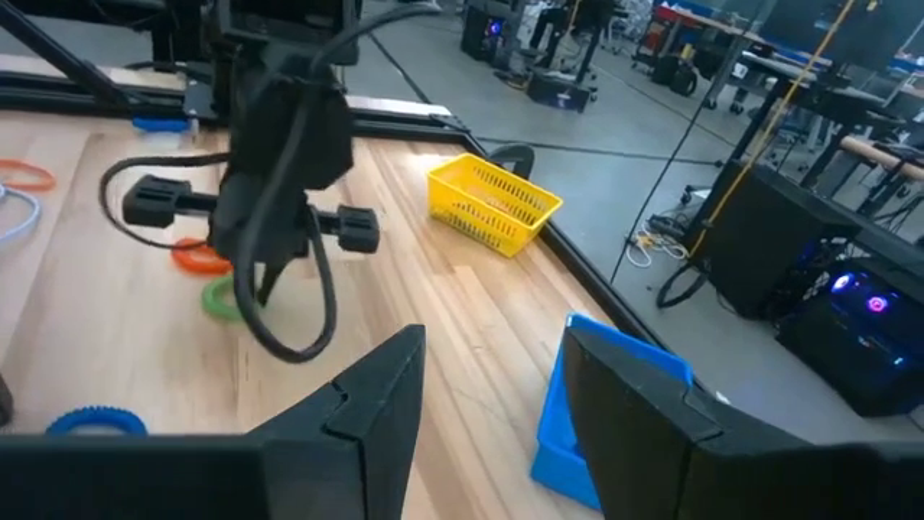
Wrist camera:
Q1. What's nearer the fingertips, the yellow basket at pixel (501, 217) or the blue basket at pixel (559, 471)? Reply in plain English.
A1. The blue basket — that one's closer.

